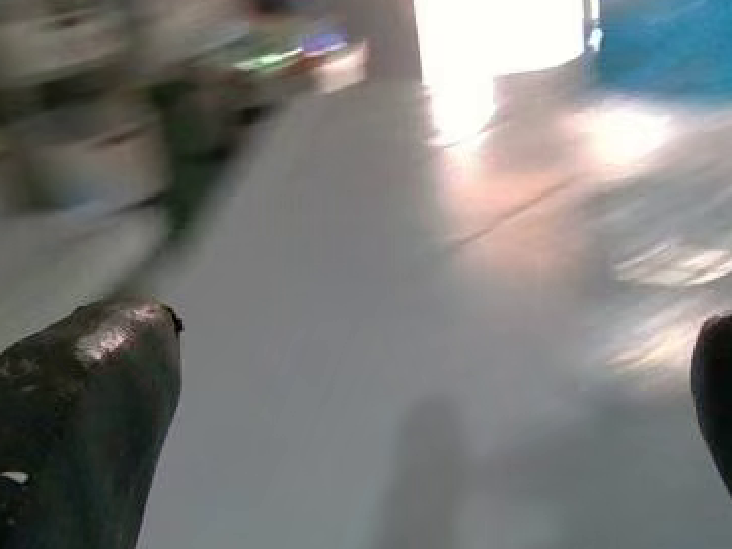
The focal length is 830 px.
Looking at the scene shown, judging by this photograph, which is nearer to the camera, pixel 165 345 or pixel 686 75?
pixel 165 345

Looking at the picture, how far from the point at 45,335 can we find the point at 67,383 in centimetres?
1.1

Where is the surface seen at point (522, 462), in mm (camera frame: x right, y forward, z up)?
(44, 231, -53)

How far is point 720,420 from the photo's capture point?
94 millimetres

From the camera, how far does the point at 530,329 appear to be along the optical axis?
29.7 cm

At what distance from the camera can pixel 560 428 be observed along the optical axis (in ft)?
0.792

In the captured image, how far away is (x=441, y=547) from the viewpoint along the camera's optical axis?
0.206 metres

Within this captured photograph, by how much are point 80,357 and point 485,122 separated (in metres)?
0.498

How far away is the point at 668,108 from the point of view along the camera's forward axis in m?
0.211

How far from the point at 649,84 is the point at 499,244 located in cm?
16.5

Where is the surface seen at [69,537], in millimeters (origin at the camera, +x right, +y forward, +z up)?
(-24, 68, -22)

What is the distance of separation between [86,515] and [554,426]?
7.50 inches

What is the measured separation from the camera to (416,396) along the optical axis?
0.268 metres

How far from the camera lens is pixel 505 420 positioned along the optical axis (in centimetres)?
25.0

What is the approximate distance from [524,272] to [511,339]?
0.183 ft

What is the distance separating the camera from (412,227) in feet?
1.320

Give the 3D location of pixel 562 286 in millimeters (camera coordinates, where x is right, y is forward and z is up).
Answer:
(77, 323, -5)

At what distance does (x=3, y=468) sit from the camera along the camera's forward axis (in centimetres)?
6.2
